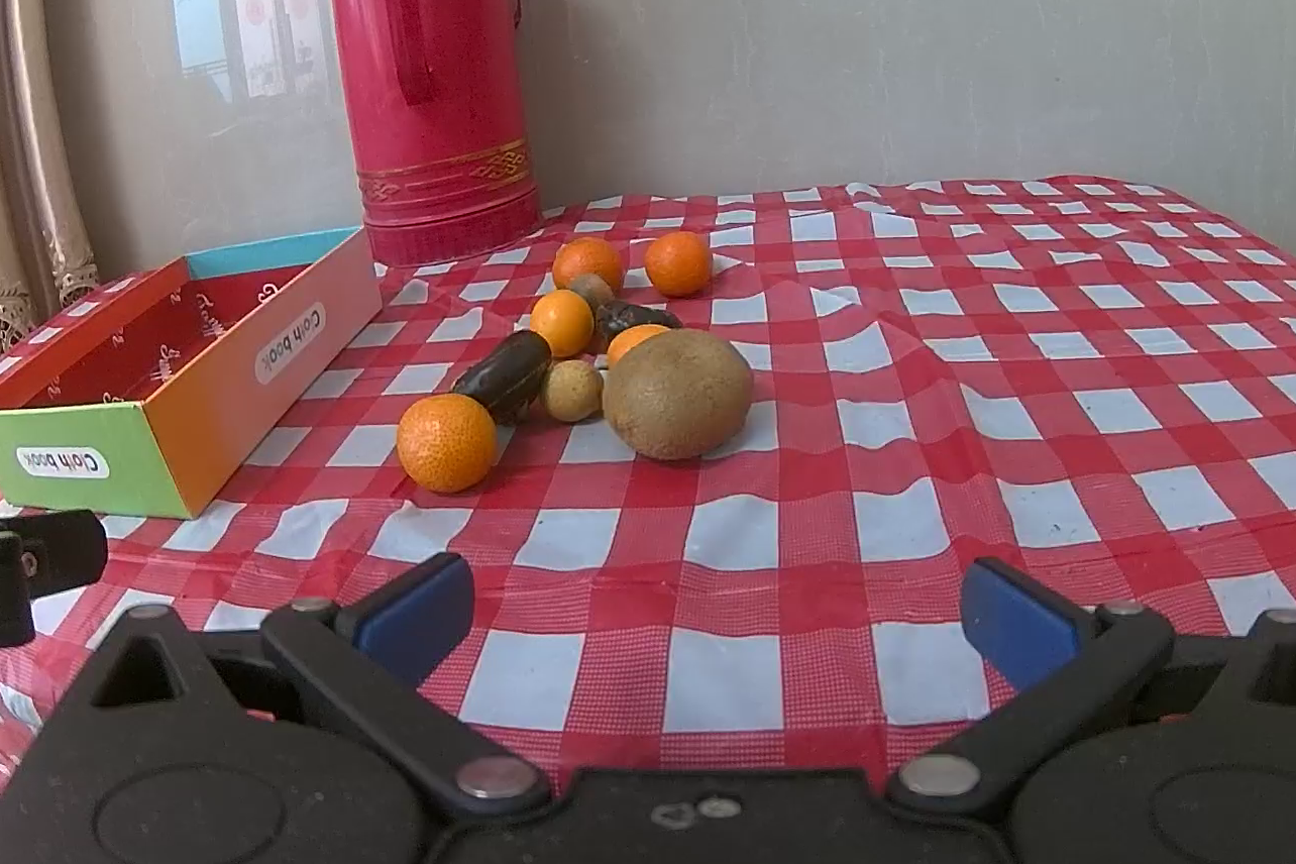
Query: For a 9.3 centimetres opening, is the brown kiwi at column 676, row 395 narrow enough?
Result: yep
